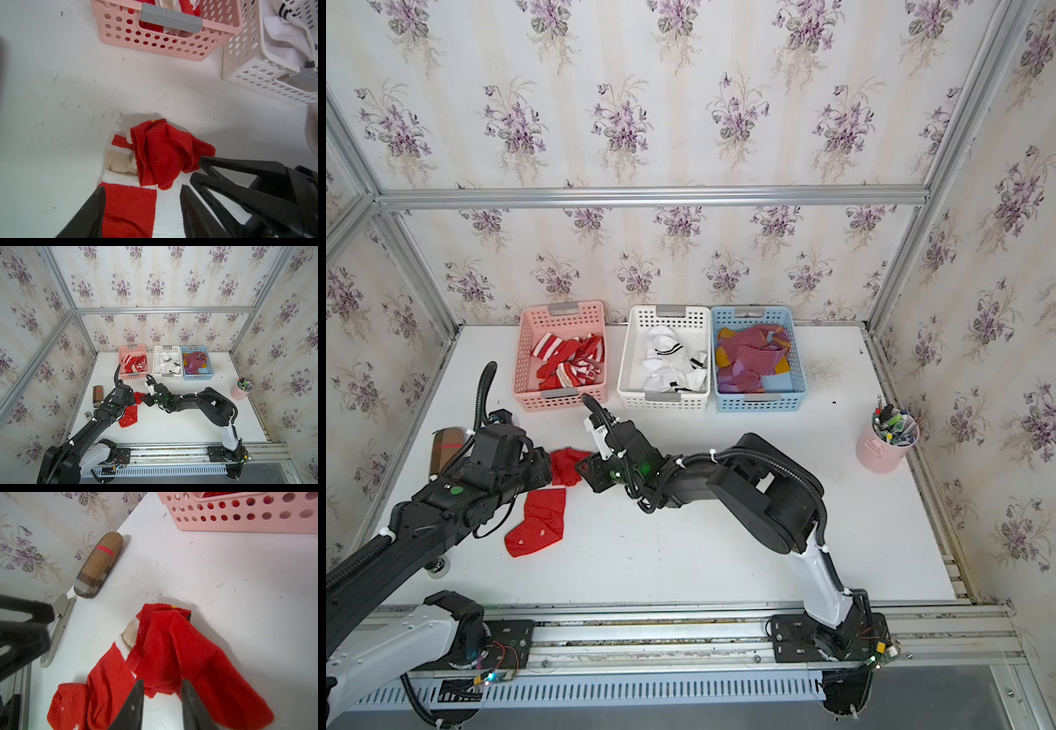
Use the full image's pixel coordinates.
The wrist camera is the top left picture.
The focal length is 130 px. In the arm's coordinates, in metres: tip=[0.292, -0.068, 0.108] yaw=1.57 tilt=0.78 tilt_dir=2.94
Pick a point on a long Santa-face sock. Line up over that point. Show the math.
Long Santa-face sock: pixel (129, 206)
Spot straight below the gripper: (131, 177)
Offset right in the picture ≈ -0.001 m
Offset up in the picture ≈ -0.034 m
Picture right, in the arm's axes = (cos(yaw), sin(yaw)) = (cos(1.57), sin(1.57)) = (0.001, 1.000)
Picture up, in the arm's axes = (-sin(yaw), cos(yaw)) = (-1.000, 0.001)
Move = offset right × picture right + offset up × picture up = -0.001 × (0.001, 1.000) + (-0.034) × (-1.000, 0.001) = (0.034, -0.001) m
New position = tip + move = (0.292, -0.068) + (0.034, -0.001) = (0.326, -0.069) m
Distance to move = √(0.034² + (-0.001)²) = 0.034 m
Already lined up (within 0.02 m)? 0.034 ≥ 0.02, so no
